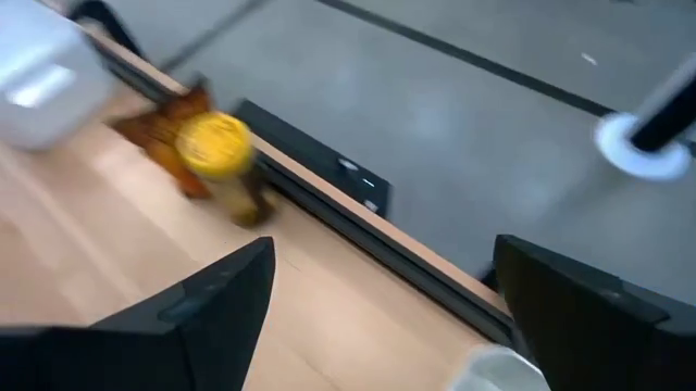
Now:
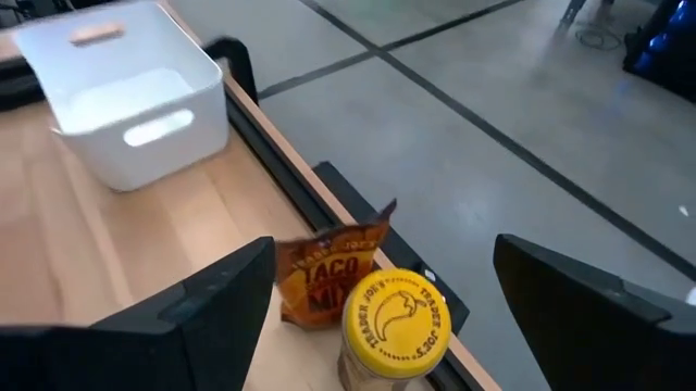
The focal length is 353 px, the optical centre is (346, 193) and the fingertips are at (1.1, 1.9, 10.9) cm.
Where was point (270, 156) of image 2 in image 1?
[155, 93]
